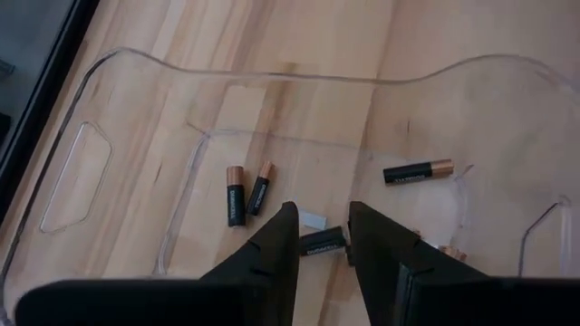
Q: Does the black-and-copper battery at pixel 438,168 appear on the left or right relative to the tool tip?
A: Right, judging by the image.
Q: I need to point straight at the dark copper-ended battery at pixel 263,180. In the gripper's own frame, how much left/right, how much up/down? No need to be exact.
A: Shift 3 cm left and 4 cm down.
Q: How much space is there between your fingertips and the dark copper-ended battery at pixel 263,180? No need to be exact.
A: Around 13 cm, I'd say.
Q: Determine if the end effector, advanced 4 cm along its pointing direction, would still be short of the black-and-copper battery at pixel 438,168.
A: Yes.
